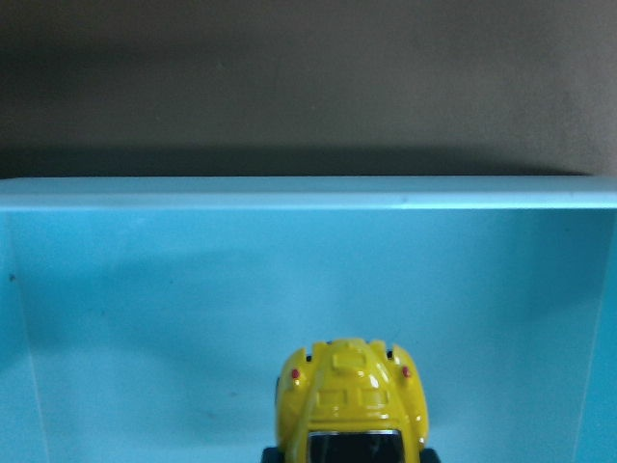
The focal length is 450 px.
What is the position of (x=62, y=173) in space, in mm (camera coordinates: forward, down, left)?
(209, -27, 116)

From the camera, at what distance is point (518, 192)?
17.1 cm

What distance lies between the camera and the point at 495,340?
0.777ft

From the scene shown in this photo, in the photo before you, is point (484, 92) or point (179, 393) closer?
point (484, 92)

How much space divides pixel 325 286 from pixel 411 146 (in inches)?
3.19

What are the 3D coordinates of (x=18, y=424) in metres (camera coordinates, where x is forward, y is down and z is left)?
(0.228, 0.100, 0.150)

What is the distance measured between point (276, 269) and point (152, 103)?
0.097m

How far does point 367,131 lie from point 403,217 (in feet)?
0.147

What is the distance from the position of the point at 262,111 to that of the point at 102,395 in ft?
0.561

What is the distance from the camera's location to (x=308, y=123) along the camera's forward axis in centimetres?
20.7

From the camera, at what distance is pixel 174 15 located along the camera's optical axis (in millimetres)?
195

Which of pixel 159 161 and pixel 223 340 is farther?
pixel 223 340

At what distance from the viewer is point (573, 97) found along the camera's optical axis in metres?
0.208

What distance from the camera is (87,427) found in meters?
0.241

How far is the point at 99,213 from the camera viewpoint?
21.3cm

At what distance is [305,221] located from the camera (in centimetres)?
21.7

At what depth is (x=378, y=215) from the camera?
0.217m

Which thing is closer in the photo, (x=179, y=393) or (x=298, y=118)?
(x=298, y=118)

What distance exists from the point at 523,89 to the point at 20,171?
0.238 meters

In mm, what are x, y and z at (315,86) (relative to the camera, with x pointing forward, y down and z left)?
(203, -66, -3)

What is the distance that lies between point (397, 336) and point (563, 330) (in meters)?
0.089
